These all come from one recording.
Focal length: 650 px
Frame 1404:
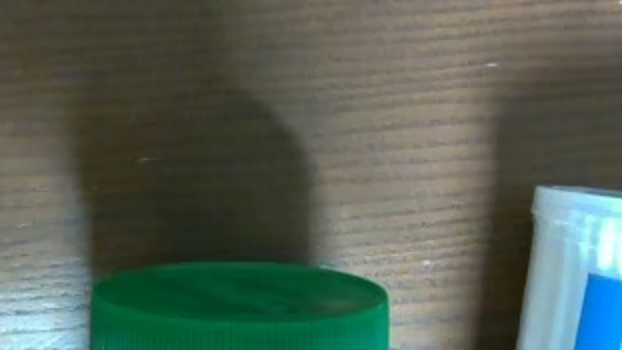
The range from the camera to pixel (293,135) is 18.2cm.
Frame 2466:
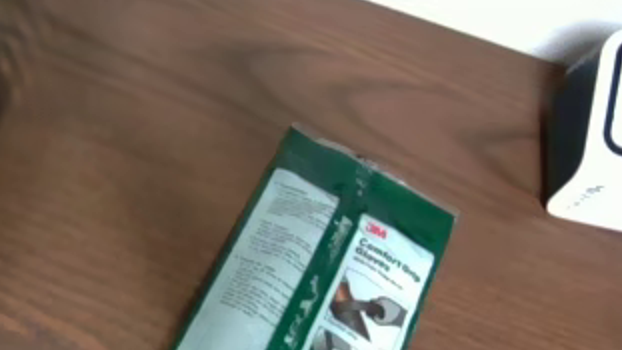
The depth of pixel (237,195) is 46.5cm.
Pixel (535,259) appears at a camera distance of 51.3cm.
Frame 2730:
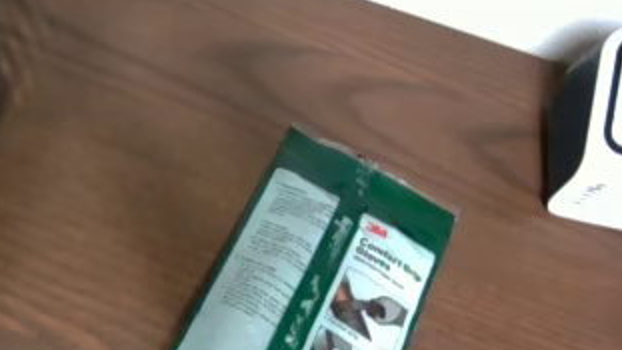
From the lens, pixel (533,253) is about 51.2cm away.
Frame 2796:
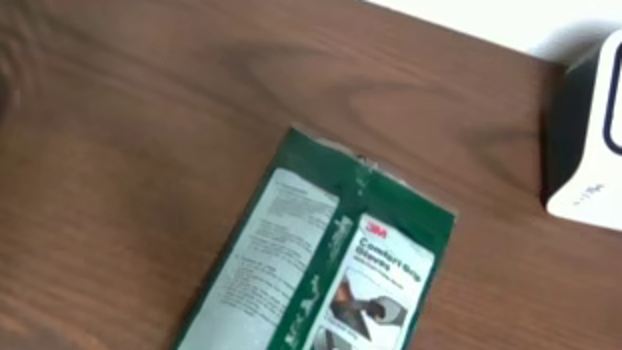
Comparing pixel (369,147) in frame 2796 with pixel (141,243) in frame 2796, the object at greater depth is pixel (369,147) in frame 2796.
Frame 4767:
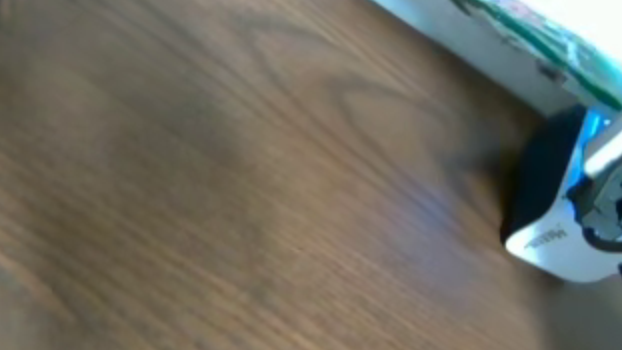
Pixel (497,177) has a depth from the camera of 56.4cm.
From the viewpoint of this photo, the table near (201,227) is 41.4cm away.
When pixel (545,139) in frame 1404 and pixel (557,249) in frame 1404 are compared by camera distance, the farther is pixel (545,139) in frame 1404.
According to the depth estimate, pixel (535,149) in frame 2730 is 55.4cm from the camera.
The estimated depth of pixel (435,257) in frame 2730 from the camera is 48.2cm.
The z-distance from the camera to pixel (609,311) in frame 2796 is 51.0cm.
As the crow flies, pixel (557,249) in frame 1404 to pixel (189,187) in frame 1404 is 9.1cm.
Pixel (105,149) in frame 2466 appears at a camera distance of 45.1cm.
